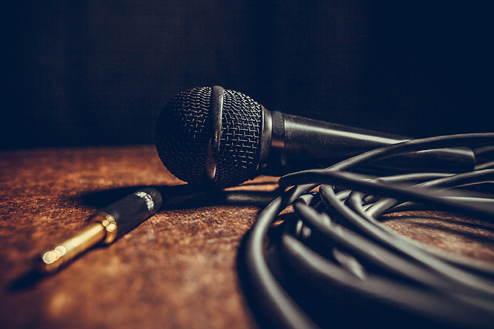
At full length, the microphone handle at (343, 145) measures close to 12.5 cm.
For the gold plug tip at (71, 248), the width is 0.6 cm.
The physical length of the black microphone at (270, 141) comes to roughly 16.8 cm.
